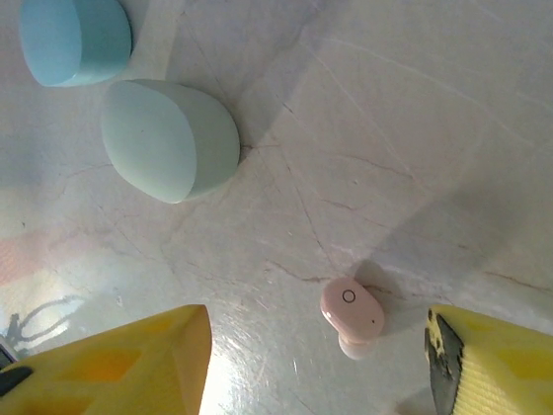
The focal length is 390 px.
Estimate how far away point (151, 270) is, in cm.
20.6
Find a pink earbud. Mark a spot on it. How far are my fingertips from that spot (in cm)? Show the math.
Where the fingertips would meet: at (317, 325), depth ~ 9.3 cm
Pink earbud: at (352, 311), depth ~ 11.8 cm
Forward = object depth - fingertip depth = 11.8 - 9.3 = 2.5 cm
Right of the fingertips ~ 1.1 cm
Down from the fingertips ~ 0.5 cm
Distance = sqrt(forward**2 + right**2 + down**2) = sqrt(2.5**2 + 1.1**2 + 0.5**2) = 2.8 cm
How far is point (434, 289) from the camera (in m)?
0.114
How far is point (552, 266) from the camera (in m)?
0.094
